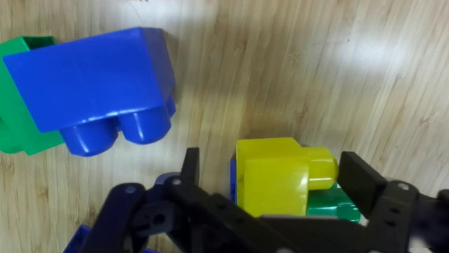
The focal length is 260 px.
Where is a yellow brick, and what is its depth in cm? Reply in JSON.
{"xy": [275, 183], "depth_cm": 13.5}
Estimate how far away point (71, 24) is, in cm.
16.4
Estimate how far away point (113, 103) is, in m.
0.12
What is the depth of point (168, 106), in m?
0.16
